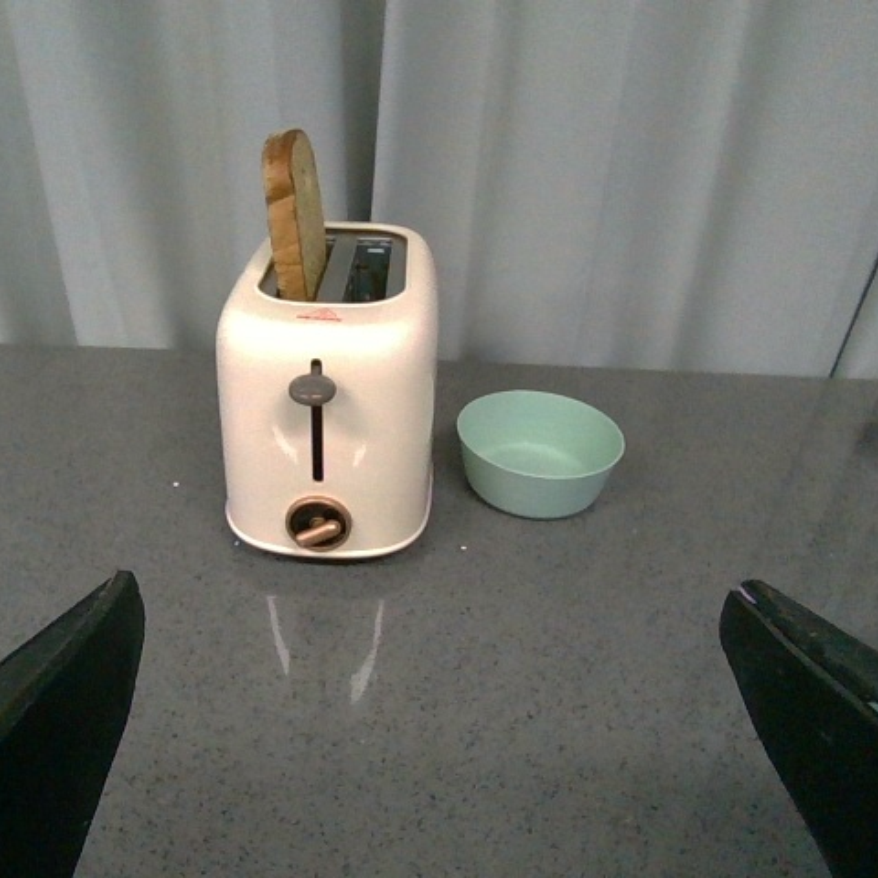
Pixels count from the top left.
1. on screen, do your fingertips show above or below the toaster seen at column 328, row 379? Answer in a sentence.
The fingertips appear below the toaster seen at column 328, row 379 in the frame.
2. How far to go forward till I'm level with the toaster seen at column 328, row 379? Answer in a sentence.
In the gripper's forward direction, the gap from the tips to the toaster seen at column 328, row 379 measures 270 mm.
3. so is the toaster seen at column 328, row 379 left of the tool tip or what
yep
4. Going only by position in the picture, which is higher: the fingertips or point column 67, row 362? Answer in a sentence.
Point column 67, row 362 is higher in the picture.
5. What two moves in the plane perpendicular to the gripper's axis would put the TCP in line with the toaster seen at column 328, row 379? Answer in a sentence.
In the end effector's frame, pointing the fingers straight at the toaster seen at column 328, row 379 calls for a shift of 26 mm left and 89 mm down.
